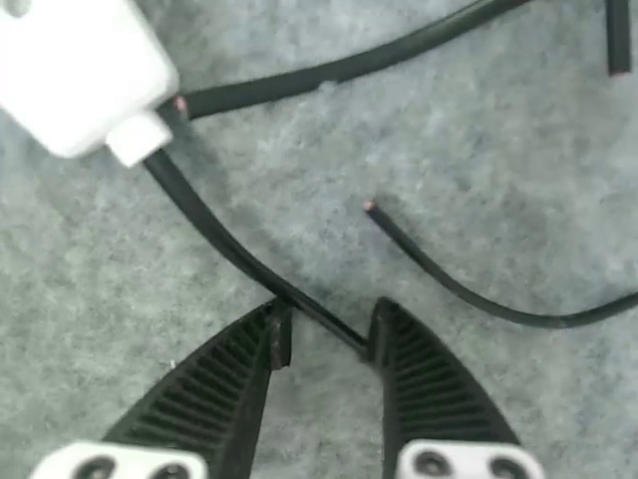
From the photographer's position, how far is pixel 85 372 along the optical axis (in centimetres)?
11.6

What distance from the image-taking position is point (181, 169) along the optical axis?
4.21 inches

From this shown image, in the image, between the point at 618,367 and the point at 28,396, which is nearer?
the point at 28,396

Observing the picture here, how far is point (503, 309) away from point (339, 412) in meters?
0.056

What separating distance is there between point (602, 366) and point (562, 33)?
104 millimetres

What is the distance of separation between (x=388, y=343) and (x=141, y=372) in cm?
6.5

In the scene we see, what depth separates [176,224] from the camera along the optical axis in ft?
0.362

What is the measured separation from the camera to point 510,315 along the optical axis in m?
0.128

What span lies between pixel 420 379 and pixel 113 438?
60 mm

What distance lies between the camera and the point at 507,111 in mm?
118

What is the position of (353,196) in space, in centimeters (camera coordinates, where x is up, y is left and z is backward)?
(1.1, -0.6, -11.7)

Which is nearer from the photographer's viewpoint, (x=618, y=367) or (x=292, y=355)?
(x=292, y=355)

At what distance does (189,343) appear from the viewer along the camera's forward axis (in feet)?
0.392

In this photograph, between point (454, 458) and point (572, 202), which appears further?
point (572, 202)

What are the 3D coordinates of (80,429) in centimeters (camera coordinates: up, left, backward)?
(-5.1, 6.6, -12.0)

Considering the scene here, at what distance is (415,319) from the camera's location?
0.374 ft

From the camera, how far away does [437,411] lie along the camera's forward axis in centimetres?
8.7

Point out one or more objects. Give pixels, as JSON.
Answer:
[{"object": "black cable", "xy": [214, 240]}]
